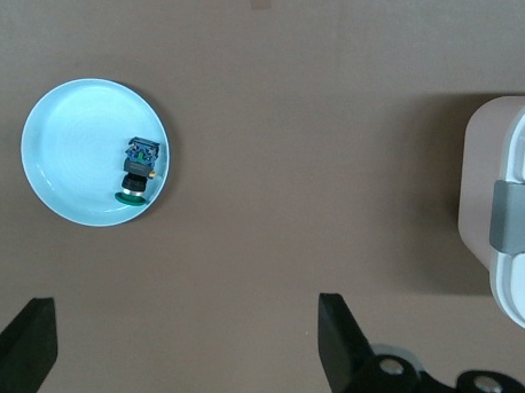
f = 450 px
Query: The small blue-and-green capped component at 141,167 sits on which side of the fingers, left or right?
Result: Left, as far as I can tell.
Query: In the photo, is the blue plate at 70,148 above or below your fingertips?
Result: In the photo, the blue plate at 70,148 is above the fingertips.
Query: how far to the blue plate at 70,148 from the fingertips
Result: About 43.5 cm straight-line.
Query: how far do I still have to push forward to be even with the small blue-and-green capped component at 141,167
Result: Roughly 36.2 cm ahead of the tips.
